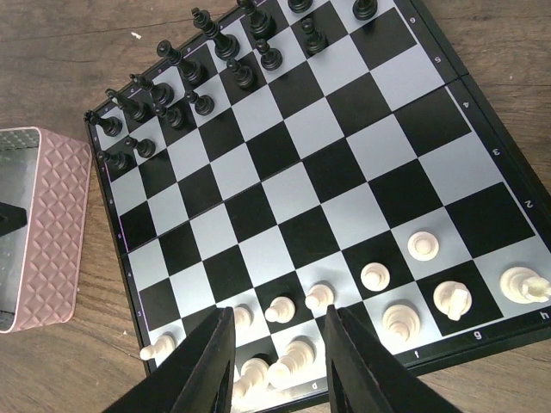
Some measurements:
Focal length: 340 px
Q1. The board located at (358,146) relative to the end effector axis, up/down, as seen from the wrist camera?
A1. Up by 17 mm

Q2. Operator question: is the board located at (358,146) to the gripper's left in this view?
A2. No

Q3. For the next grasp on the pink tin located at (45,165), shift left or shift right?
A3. Left

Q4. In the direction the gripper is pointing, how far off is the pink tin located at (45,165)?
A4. 188 mm

